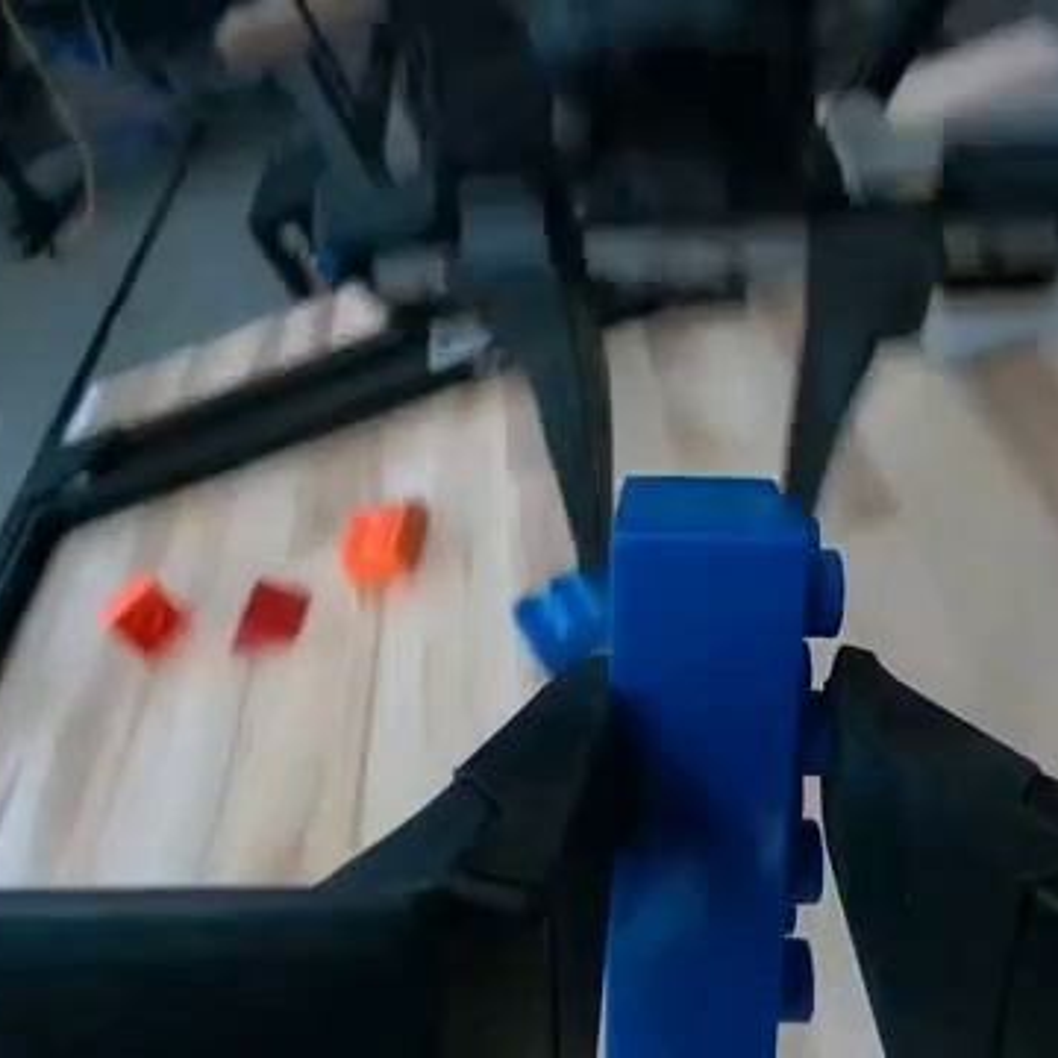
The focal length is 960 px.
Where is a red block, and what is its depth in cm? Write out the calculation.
Location: (148, 618)
Opposite edges: (120, 590), (172, 642)
Span in pixels = √((172 - 120)² + (642 - 590)²) = 74 px
Real span ≈ 3.7 cm
Depth = focal length × real span / span in pixels = 960 × 3.7 / 74 = 48.0 cm
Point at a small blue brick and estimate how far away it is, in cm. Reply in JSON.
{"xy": [565, 612], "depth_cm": 39.5}
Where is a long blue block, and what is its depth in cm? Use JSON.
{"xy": [721, 571], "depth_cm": 9.3}
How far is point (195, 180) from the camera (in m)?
4.371
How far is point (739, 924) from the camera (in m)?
0.100
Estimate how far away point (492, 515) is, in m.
0.489
